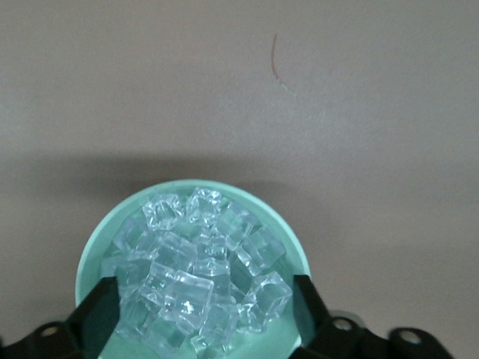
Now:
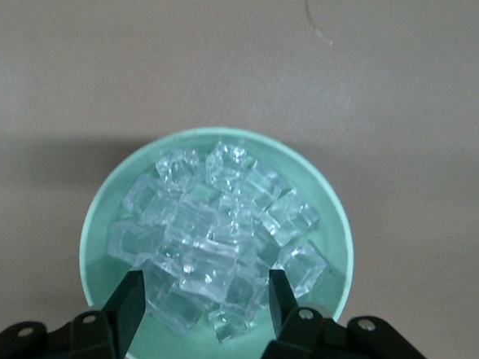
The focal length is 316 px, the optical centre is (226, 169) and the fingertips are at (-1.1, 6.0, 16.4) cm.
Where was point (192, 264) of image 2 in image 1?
[173, 296]
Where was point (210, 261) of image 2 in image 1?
[189, 293]
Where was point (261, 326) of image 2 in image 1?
[238, 348]
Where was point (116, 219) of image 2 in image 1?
[109, 255]
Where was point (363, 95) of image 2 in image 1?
[325, 140]
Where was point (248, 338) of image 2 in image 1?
out of view
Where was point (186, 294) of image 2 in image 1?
[169, 322]
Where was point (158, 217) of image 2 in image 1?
[145, 253]
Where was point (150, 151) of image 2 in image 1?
[137, 198]
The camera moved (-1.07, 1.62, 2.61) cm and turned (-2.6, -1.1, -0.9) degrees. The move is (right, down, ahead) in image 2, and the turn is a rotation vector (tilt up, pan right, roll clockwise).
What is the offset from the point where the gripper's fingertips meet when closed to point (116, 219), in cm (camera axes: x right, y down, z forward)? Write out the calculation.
Same point in image 1: (109, 255)
Lens distortion: small, but the shift is too small to rely on once the turn is undone
Estimated depth ≈ 17.1 cm
Right of the camera = (x - centre x) · depth / focal length = (116 - 226) · 17.1 / 316 = -6.0 cm
Down from the camera = (y - centre y) · depth / focal length = (219 - 169) · 17.1 / 316 = 2.7 cm
Offset = (right, down, depth) - fingertips = (-6.0, 2.7, 17.1) - (-1.1, 6.0, 16.4) = (-4.9, -3.3, 0.7) cm
Between the fingers? no
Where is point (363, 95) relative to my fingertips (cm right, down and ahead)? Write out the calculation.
Same point in image 1: (325, 140)
Lens distortion: small
Corrected for the turn = (325, 140) rotated by (2.6, 1.1, 0.9) degrees = (333, 127)
Shift in y = 127 - 95 = 32 px
Pixels from centre = 127 - 169 = -42 px
Depth = (focal length · move down - pixels from centre · move ahead) / shift = (316 · 1.62 - (-42) · 2.61) / 32 = (511.92 - (-109.62)) / 32 = 621.54 / 32 = 19.4 cm
Right of the camera = (x - centre x) · depth / focal length = (363 - 226) · 19.4 / 316 = 8.4 cm
Down from the camera = (y - centre y) · depth / focal length = (95 - 169) · 19.4 / 316 = -4.5 cm
Offset = (right, down, depth) - fingertips = (8.4, -4.5, 19.4) - (-1.1, 6.0, 16.4) = (9.5, -10.5, 3.0) cm
Between the fingers? no
